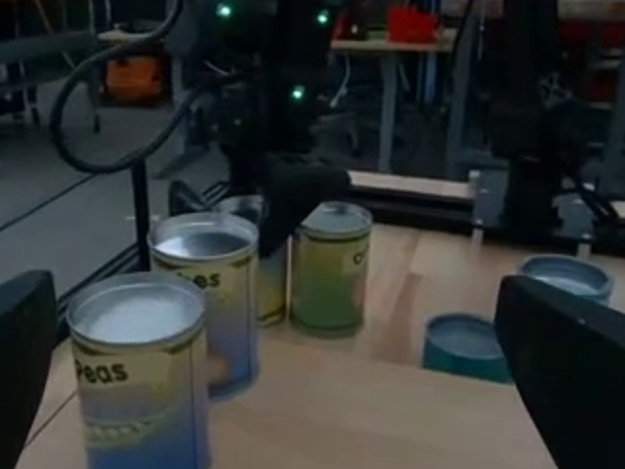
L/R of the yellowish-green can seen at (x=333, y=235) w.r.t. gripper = right
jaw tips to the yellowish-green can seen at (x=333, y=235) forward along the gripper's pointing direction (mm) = 373
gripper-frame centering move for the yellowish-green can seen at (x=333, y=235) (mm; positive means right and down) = 67, 145
